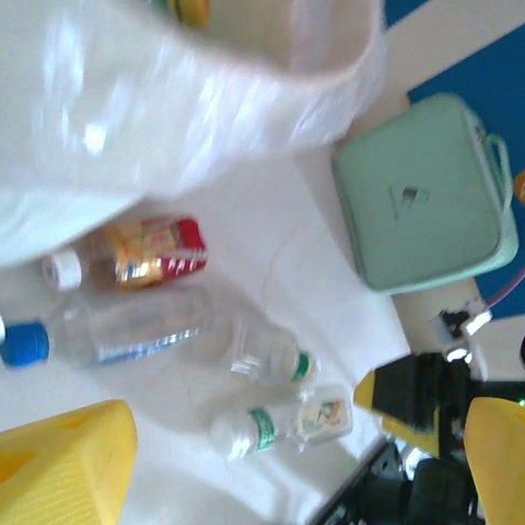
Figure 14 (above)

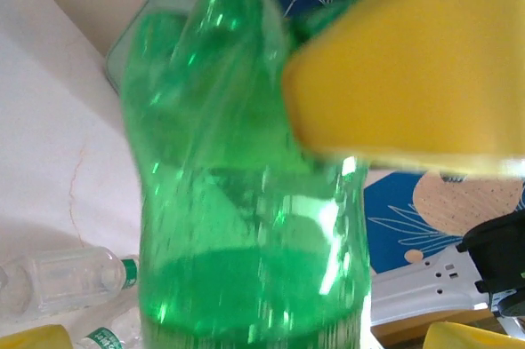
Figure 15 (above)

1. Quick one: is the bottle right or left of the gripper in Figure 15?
left
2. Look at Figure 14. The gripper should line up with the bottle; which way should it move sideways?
left
